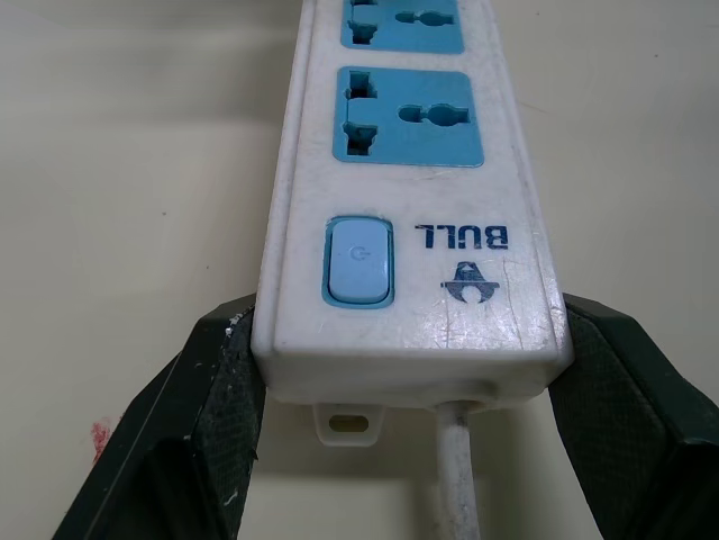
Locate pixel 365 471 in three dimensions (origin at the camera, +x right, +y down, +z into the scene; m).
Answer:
(0.001, 0.044, 0.097)

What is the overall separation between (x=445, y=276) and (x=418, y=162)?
0.03 metres

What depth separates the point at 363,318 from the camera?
7.6cm

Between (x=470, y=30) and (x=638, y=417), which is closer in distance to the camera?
(x=638, y=417)

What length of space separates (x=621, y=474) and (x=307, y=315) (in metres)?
0.06

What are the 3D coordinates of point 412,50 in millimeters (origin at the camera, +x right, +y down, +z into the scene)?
(14, -58, 116)

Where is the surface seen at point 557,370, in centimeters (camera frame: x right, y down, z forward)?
(3.5, 1.7, 7.8)

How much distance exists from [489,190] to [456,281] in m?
0.02

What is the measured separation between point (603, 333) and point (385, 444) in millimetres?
53

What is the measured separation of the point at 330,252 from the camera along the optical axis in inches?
3.26

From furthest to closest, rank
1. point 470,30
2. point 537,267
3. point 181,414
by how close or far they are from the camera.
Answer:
point 470,30, point 537,267, point 181,414

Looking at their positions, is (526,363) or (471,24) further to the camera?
(471,24)

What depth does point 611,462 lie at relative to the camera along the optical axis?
0.07m

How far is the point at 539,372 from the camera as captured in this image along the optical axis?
3.07 inches

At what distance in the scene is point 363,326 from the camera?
7.6 centimetres

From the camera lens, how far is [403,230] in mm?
87

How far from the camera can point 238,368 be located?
0.07m

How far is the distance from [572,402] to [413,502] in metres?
0.04

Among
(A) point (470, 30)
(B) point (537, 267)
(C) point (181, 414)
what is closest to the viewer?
(C) point (181, 414)

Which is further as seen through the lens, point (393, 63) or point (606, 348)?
point (393, 63)

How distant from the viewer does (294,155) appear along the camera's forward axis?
97mm

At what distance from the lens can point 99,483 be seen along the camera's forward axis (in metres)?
0.06

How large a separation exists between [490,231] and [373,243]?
0.075ft
